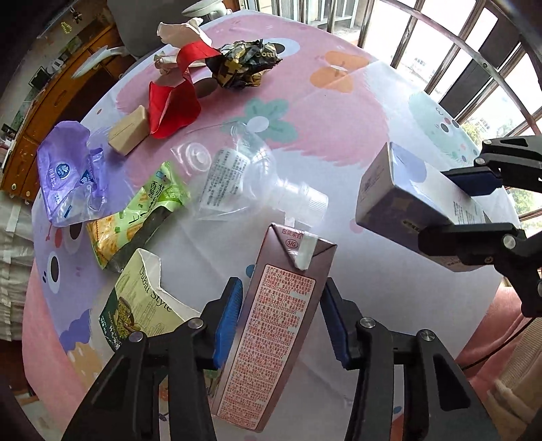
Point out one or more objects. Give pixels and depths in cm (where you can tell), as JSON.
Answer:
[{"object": "crushed clear bottle", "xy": [244, 176]}, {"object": "cartoon tablecloth", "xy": [339, 142], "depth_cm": 16.8}, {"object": "long pink milk carton", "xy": [281, 326], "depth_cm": 9.6}]

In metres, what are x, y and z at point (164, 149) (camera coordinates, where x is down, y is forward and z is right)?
(-0.085, 0.178, -0.118)

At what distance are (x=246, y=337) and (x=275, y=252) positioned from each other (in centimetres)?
4.6

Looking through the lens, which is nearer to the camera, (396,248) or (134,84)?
(396,248)

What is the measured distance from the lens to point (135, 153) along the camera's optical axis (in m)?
0.181

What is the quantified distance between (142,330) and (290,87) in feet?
0.838

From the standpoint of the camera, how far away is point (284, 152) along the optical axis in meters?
0.169

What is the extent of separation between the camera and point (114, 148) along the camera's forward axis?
16.3 centimetres

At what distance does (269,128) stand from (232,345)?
172 millimetres

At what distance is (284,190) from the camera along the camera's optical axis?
14.1cm

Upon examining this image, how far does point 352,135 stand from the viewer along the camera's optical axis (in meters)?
0.169

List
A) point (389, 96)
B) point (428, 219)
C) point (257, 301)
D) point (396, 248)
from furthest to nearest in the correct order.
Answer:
point (389, 96)
point (396, 248)
point (257, 301)
point (428, 219)

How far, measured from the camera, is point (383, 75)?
0.184 metres

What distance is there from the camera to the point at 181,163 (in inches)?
5.38

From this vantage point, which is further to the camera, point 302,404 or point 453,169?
point 302,404

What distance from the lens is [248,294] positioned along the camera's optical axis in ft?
0.327

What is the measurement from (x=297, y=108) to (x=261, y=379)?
0.217 meters

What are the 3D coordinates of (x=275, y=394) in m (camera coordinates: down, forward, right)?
(0.087, 0.088, -0.002)
